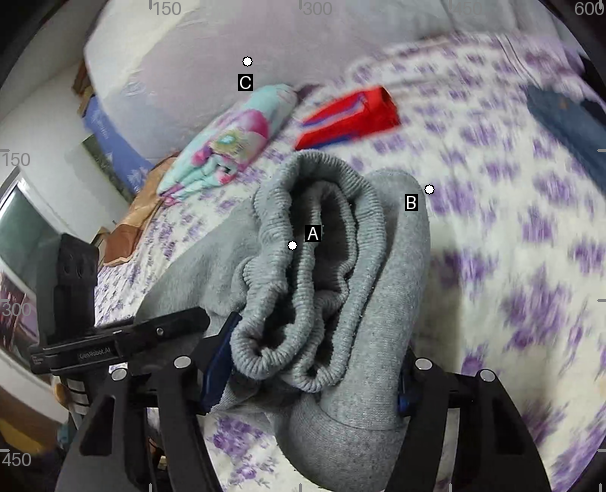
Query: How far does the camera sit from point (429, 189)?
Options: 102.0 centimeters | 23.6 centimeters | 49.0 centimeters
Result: 23.6 centimeters
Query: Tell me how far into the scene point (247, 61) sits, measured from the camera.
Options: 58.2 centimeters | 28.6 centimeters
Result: 58.2 centimeters
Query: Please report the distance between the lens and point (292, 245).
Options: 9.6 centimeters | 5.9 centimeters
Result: 9.6 centimeters
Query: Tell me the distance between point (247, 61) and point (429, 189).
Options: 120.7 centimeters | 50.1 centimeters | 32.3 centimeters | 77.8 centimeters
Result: 77.8 centimeters
